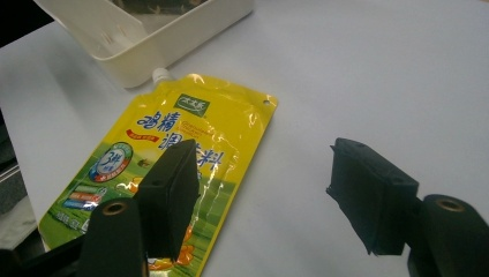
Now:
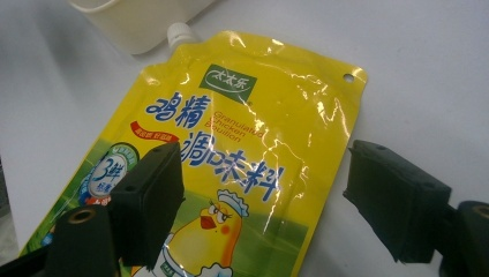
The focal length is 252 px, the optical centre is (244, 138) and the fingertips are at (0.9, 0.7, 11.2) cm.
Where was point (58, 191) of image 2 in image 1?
[71, 177]
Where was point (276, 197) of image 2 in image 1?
[218, 168]
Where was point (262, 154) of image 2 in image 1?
[211, 145]
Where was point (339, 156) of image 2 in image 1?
[255, 145]
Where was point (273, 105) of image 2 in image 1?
[219, 118]
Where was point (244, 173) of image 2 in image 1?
[199, 156]
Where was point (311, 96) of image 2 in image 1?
[243, 112]
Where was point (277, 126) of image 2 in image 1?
[221, 129]
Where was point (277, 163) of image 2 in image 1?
[220, 150]
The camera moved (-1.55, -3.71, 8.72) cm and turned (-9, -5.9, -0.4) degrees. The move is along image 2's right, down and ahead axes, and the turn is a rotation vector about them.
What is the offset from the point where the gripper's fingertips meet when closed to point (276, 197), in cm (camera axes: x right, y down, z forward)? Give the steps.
In image 1: (218, 168)
Lens distortion: small
With the camera's turn undone = (218, 168) rotated by (9, 5.9, 0.4) degrees = (244, 128)
Shift in y = 128 - 197 = -69 px
Pixels from centre = 128 - 138 = -10 px
Depth = (focal length × move down - pixels from centre × move ahead) / shift = (252 × (-3.71) - (-10) × 8.72) / (-69) = (-934.92 - (-87.2)) / (-69) = -847.72 / (-69) = 12.3 cm
Right of the camera = (x - centre x) × depth / focal length = (276 - 244) × 12.3 / 252 = 1.6 cm
Down from the camera = (y - centre y) × depth / focal length = (197 - 138) × 12.3 / 252 = 2.9 cm
Offset = (right, down, depth) - fingertips = (1.6, 2.9, 12.3) - (0.9, 0.7, 11.2) = (0.7, 2.2, 1.1) cm
Between the fingers? no
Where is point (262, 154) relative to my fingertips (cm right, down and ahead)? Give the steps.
In image 1: (211, 145)
Lens distortion: small
With the camera's turn undone = (211, 145) rotated by (9, 5.9, 0.4) degrees = (237, 105)
Shift in y = 105 - 154 = -49 px
Pixels from centre = 105 - 138 = -33 px
Depth = (focal length × move down - pixels from centre × move ahead) / shift = (252 × (-3.71) - (-33) × 8.72) / (-49) = (-934.92 - (-287.76)) / (-49) = -647.16 / (-49) = 13.2 cm
Right of the camera = (x - centre x) × depth / focal length = (262 - 244) × 13.2 / 252 = 0.9 cm
Down from the camera = (y - centre y) × depth / focal length = (154 - 138) × 13.2 / 252 = 0.8 cm
Offset = (right, down, depth) - fingertips = (0.9, 0.8, 13.2) - (0.9, 0.7, 11.2) = (0.0, 0.1, 2.0) cm
Between the fingers? no
